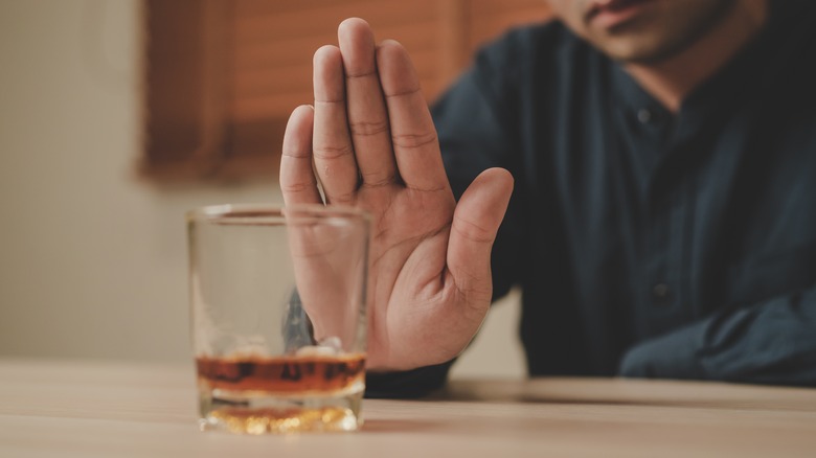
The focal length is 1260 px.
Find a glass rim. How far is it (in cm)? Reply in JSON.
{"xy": [272, 213], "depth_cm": 54.8}
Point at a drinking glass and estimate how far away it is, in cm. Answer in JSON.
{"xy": [279, 316], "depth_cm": 54.7}
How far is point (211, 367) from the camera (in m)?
0.556
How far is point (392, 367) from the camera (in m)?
0.792
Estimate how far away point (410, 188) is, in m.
0.753
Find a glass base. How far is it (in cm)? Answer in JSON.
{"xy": [280, 412], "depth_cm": 54.5}
